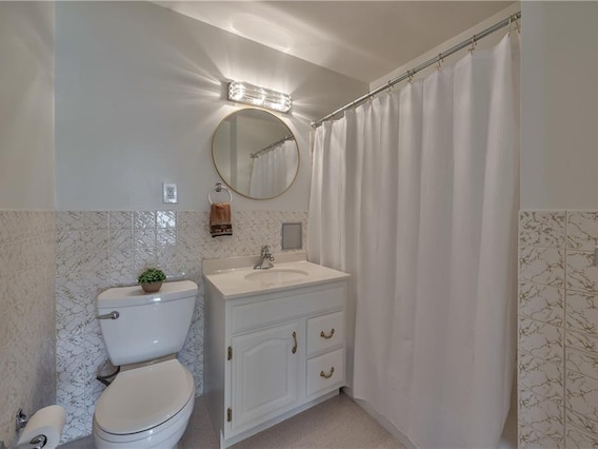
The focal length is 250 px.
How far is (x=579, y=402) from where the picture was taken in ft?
2.06

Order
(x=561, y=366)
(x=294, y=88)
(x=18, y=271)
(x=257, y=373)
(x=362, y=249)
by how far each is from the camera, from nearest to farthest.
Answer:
(x=561, y=366) < (x=18, y=271) < (x=257, y=373) < (x=362, y=249) < (x=294, y=88)

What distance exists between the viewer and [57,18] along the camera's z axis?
1.37 meters

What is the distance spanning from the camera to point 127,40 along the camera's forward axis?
1506mm

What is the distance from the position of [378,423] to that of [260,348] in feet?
2.85

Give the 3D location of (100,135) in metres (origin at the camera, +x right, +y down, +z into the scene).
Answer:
(-1.08, -0.49, 1.45)

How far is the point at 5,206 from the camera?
88cm

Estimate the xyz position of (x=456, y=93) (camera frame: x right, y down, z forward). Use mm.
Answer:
(700, -580, 1082)

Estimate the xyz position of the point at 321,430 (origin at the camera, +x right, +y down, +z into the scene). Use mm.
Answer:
(135, 1172, 1440)

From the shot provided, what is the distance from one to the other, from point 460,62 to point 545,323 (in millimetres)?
1055

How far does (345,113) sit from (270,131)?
0.58 metres

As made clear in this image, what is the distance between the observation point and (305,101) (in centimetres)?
206

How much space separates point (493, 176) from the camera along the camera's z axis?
3.08 ft

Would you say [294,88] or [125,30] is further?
[294,88]

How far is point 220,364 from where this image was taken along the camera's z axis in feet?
4.41

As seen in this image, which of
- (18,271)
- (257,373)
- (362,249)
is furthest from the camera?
(362,249)

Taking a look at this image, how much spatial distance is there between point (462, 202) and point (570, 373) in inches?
25.5

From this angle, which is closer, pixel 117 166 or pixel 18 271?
pixel 18 271

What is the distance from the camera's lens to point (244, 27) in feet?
5.61

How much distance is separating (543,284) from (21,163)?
5.93 feet

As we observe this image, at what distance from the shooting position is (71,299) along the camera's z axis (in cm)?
140

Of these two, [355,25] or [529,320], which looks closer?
[529,320]

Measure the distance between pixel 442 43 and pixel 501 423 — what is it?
2.21m
